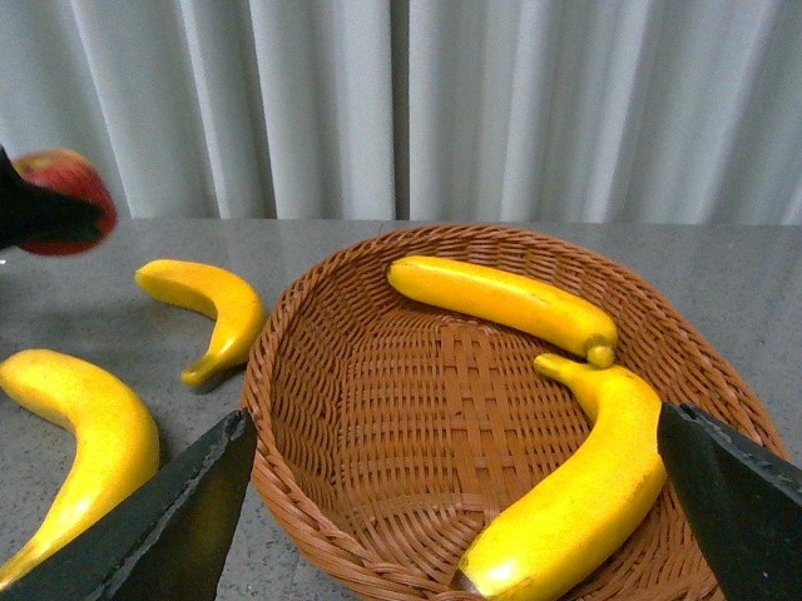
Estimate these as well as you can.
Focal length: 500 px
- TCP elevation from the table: 0.154m
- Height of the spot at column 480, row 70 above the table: 0.171m
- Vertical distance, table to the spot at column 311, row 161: 0.068m
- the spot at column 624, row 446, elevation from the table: 0.050m
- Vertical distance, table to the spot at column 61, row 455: 0.000m
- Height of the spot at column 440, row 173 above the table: 0.055m
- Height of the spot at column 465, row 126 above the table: 0.108m
